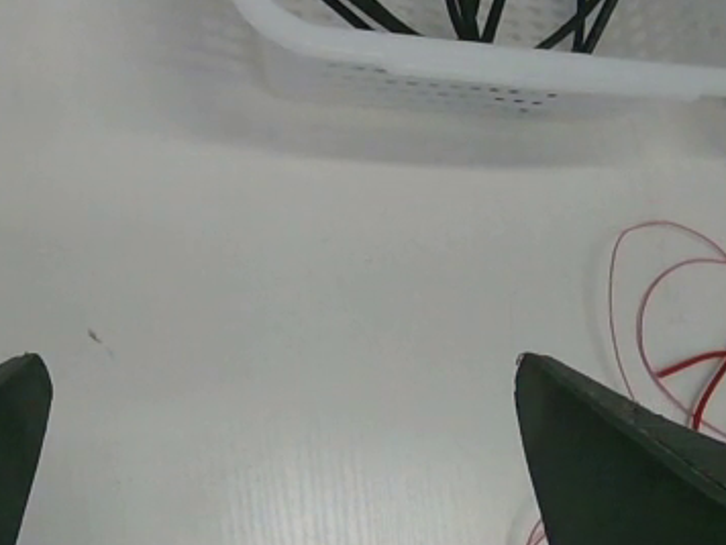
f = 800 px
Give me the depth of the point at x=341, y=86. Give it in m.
0.381 m from the camera.

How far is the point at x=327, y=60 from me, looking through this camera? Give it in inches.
Close to 11.9 in.

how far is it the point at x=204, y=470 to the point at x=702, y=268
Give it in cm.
Estimated: 28.9 cm.

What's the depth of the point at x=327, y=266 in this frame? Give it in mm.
It's 384 mm away.

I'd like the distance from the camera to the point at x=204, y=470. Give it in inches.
Close to 13.3 in.

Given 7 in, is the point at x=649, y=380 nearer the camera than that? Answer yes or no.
No.

